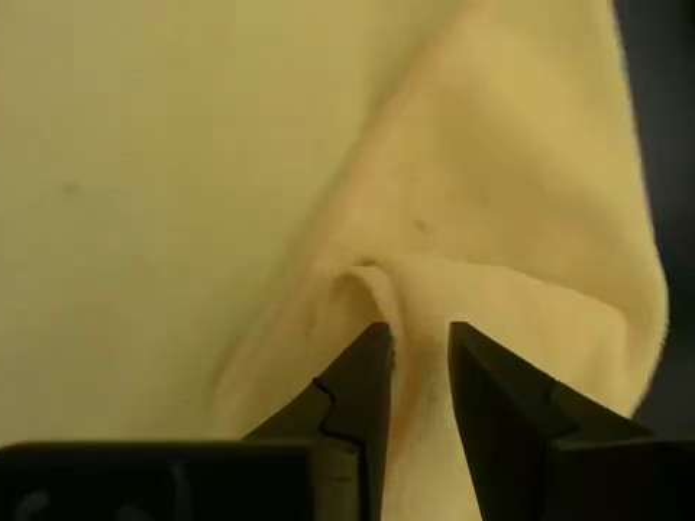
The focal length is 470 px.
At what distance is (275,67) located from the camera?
0.13 metres

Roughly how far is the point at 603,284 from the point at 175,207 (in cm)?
13.2

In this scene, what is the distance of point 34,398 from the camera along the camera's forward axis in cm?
10.3

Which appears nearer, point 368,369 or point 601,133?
point 368,369

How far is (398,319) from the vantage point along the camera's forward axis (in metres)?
0.11

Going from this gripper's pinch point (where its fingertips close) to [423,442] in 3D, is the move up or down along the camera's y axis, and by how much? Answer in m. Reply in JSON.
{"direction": "down", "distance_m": 0.021}

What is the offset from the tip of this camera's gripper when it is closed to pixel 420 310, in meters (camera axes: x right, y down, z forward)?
(0.000, -0.008, 0.003)

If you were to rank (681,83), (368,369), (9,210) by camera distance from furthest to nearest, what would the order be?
(681,83)
(9,210)
(368,369)

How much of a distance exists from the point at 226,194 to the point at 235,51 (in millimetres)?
40

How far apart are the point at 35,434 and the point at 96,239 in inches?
1.71

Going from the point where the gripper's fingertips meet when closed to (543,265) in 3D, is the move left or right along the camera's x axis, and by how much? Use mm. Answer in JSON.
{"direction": "right", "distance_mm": 46}

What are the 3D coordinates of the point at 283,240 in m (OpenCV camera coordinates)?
(-0.017, -0.005, 0.127)

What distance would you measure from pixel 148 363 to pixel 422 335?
0.212 feet

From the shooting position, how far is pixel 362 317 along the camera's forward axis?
0.12 m

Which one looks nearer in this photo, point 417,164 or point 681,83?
point 417,164

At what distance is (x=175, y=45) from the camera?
121mm

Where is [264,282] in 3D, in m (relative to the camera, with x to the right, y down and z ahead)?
(-0.022, 0.006, 0.124)

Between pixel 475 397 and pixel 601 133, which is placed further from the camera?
pixel 601 133

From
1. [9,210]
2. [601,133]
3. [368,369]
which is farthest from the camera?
[601,133]

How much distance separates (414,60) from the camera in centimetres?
14.6

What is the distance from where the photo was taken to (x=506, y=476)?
70 millimetres

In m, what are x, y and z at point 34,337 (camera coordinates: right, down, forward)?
(-0.067, 0.017, 0.104)

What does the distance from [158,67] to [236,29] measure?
2.5cm

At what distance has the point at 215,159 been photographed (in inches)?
4.83

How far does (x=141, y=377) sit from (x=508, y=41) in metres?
0.14

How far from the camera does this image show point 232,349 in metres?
0.12

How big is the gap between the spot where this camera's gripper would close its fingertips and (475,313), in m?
0.02
